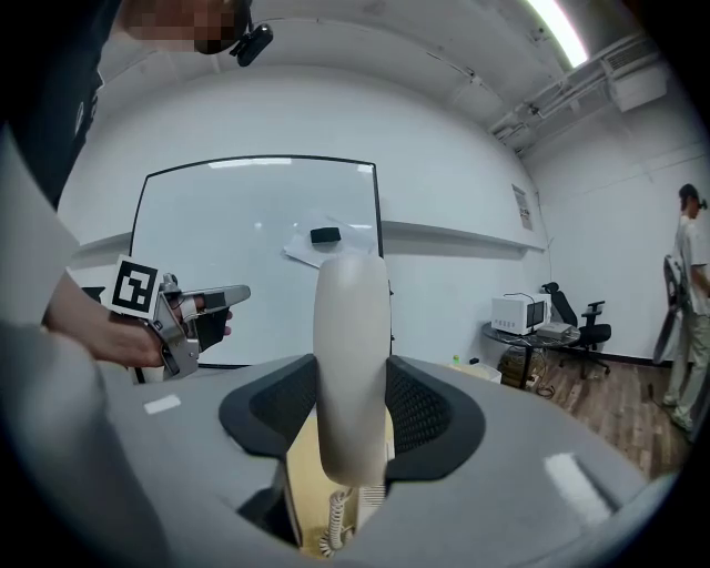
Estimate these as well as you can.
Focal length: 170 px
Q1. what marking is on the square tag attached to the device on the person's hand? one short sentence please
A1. it has a black and white blocky pattern, like a fiducial marker.

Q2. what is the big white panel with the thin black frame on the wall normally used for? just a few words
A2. writing with dry-erase markers

Q3. What is the distance between the surface at 436,140 and the handset seen at 352,367, measured point to point in cm? Reply in plain English.
A3. The 3D distance between the surface at 436,140 and the handset seen at 352,367 comes to 182.4 centimeters.

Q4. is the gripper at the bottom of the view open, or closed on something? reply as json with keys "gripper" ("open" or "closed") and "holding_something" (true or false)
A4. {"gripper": "closed", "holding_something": true}

